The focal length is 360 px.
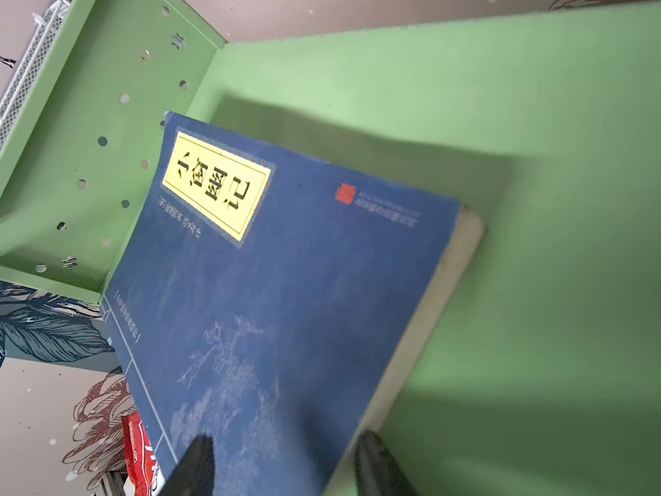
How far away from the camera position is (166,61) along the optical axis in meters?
0.231

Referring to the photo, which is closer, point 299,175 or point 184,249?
point 299,175

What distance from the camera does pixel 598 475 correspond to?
0.076 metres

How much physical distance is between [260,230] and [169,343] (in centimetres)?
7.2

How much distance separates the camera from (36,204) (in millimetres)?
203

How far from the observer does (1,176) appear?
0.600ft

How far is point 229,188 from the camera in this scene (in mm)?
167

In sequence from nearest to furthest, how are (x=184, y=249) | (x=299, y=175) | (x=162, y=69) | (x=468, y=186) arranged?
1. (x=468, y=186)
2. (x=299, y=175)
3. (x=184, y=249)
4. (x=162, y=69)

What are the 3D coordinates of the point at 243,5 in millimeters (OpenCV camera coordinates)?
(-117, -301, 467)

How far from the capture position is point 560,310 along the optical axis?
8.7cm

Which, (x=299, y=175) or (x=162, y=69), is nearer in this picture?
(x=299, y=175)

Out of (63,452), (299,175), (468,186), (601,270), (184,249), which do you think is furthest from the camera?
(63,452)

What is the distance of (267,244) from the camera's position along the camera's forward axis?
0.449 ft

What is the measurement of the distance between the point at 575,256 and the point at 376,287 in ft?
0.146

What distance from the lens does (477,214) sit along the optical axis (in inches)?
3.83

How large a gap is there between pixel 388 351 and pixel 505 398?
1.06 inches

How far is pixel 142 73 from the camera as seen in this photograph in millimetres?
224

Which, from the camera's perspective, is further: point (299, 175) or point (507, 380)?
point (299, 175)

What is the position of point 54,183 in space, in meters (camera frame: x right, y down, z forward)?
(-0.175, -0.038, 0.207)

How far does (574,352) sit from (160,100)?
0.256 meters

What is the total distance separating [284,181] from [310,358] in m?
0.064

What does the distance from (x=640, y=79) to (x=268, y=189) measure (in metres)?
0.110

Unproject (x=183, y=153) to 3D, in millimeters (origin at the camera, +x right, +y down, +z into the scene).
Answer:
(-92, -55, 214)
